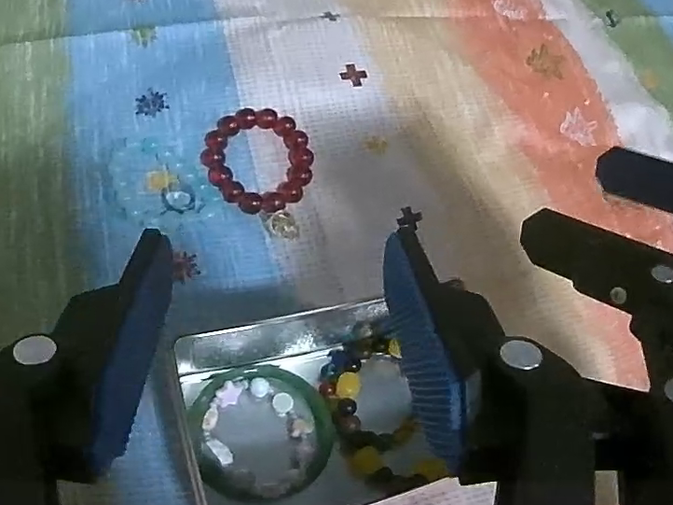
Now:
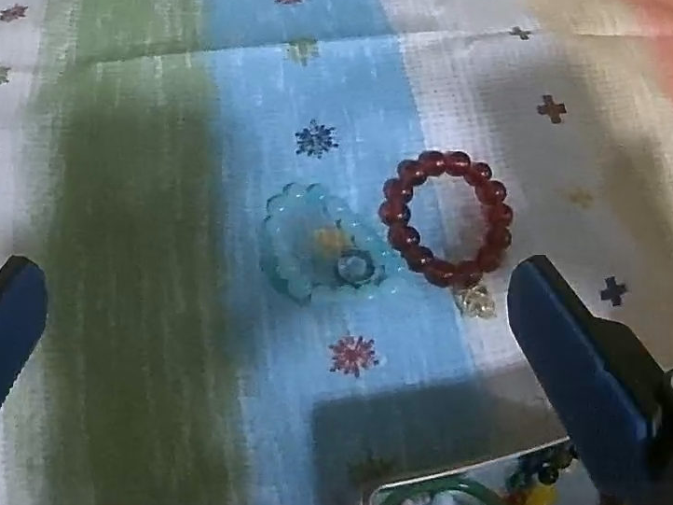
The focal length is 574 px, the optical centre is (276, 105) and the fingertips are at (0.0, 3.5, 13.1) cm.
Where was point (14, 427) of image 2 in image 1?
out of view
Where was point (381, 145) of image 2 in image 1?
[203, 106]
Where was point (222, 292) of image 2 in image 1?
[72, 220]
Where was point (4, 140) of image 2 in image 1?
out of view
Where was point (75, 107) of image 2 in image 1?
out of view
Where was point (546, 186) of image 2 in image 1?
[345, 135]
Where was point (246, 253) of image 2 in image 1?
[92, 190]
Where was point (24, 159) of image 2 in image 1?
out of view
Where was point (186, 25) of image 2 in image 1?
[52, 18]
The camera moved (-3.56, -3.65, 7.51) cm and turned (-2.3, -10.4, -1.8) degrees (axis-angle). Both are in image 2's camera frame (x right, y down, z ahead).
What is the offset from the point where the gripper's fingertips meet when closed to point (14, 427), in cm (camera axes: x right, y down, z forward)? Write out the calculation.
In image 1: out of view, so can't triangulate
Depth by eye ≈ 20.5 cm
Right of the camera ≈ -11.6 cm
Down from the camera ≈ 14.2 cm
Offset = (right, down, depth) − fingertips = (-11.6, 14.2, 20.5) − (0.0, 3.5, 13.1) = (-11.6, 10.7, 7.4) cm
Between the fingers? no
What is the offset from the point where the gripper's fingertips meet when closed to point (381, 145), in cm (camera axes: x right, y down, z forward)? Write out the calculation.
In image 1: (203, 106)
Lens distortion: small
Corrected for the turn = (203, 106) rotated by (2.3, 10.4, 1.8) degrees = (308, 82)
Shift in x = 308 − 381 = -73 px
Pixels from centre = 308 − 276 = 32 px
Depth = (focal length × move right − pixels from centre × move ahead) ÷ shift = (574 × (-3.56) − 32 × 7.51) ÷ (-73) = (-2043.44 − 240.32) ÷ (-73) = -2283.76 ÷ (-73) = 31.3 cm
Right of the camera = (x − centre x) × depth ÷ focal length = (381 − 276) × 31.3 ÷ 574 = 5.7 cm
Down from the camera = (y − centre y) × depth ÷ focal length = (145 − 105) × 31.3 ÷ 574 = 2.2 cm
Offset = (right, down, depth) − fingertips = (5.7, 2.2, 31.3) − (0.0, 3.5, 13.1) = (5.7, -1.3, 18.2) cm
Between the fingers? no
